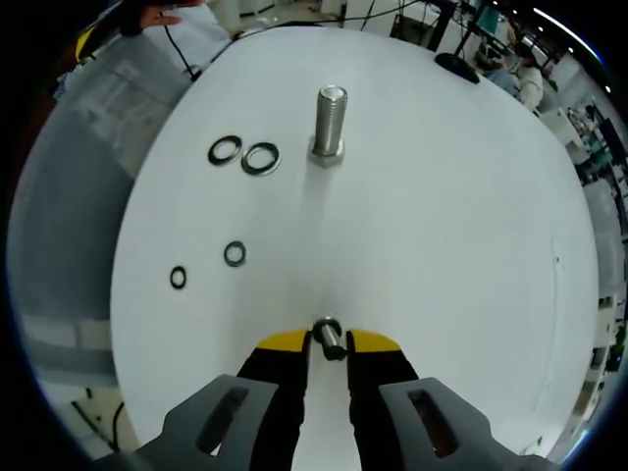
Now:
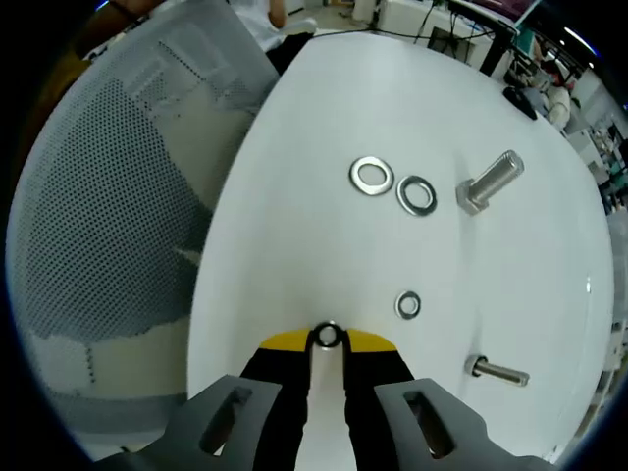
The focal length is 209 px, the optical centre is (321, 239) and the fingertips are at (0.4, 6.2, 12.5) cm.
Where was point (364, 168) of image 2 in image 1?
[220, 144]
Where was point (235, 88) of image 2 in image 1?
[154, 106]
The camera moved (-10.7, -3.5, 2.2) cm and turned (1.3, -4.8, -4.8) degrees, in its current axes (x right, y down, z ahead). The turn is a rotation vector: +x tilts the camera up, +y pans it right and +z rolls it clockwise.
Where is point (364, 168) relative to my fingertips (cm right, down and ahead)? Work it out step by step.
In image 1: (220, 144)
Lens distortion: too large to triangulate
Estimated depth ≈ 15.5 cm
Right of the camera ≈ 3.4 cm
Down from the camera ≈ -5.6 cm
From the fingertips = (right, down, depth) - fingertips = (3.4, -5.6, 15.5) - (0.4, 6.2, 12.5) = (3.0, -11.8, 3.0) cm
Between the fingers? no
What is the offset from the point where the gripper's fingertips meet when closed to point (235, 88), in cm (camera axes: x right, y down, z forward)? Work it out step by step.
In image 1: (154, 106)
Lens distortion: too large to triangulate
Estimated depth ≈ 17.5 cm
Right of the camera ≈ -9.6 cm
Down from the camera ≈ -17.1 cm
From the fingertips = (right, down, depth) - fingertips = (-9.6, -17.1, 17.5) - (0.4, 6.2, 12.5) = (-10.0, -23.3, 5.0) cm
Between the fingers? no
